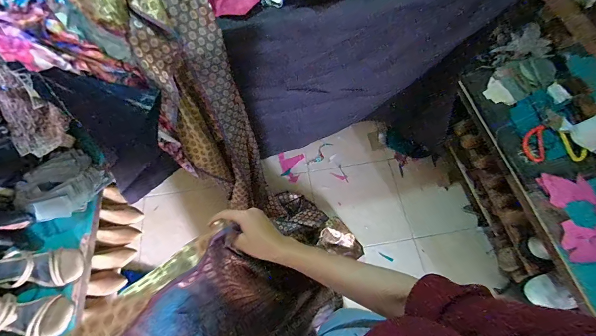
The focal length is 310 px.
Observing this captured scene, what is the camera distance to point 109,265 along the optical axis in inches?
42.03

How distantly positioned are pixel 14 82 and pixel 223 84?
1.301 ft

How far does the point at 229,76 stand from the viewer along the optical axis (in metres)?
0.767

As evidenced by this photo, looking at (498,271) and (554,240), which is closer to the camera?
(554,240)

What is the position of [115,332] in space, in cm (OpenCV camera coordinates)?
(-22.7, 20.3, 37.9)

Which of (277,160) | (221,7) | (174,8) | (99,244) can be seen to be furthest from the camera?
(277,160)

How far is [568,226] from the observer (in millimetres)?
727

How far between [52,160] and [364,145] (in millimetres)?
1212

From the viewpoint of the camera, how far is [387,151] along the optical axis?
1.489m

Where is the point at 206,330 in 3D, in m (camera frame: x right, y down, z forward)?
(-0.167, 0.295, 0.554)

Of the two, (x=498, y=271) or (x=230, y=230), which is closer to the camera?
(x=230, y=230)

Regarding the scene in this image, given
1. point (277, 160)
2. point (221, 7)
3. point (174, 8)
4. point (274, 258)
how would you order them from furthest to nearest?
point (277, 160) → point (221, 7) → point (174, 8) → point (274, 258)

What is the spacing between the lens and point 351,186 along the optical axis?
143.7cm

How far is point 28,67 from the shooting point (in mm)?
550

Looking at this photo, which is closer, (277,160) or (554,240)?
(554,240)

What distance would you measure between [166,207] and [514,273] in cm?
138.0

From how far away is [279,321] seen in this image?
720mm

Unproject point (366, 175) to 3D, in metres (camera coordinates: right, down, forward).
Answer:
(0.329, 0.034, 1.458)

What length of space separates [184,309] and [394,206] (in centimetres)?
106.9

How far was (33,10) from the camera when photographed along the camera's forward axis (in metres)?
0.535

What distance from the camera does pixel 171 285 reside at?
0.521 metres

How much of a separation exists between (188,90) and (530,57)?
0.936 meters

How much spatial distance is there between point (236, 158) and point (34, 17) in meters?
0.550
